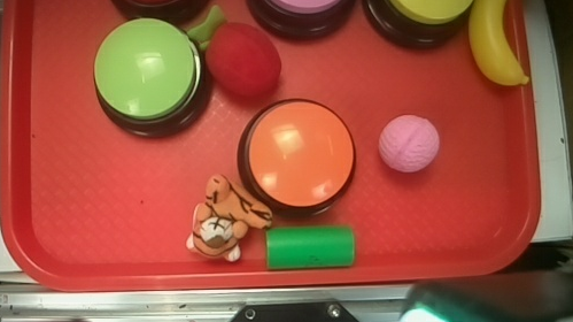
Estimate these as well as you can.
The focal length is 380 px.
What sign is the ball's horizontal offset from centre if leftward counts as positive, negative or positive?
Negative.
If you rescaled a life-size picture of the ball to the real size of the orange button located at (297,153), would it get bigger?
Yes.
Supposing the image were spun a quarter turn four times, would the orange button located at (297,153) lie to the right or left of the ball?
Left.
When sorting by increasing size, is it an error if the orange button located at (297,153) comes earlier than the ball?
Yes.
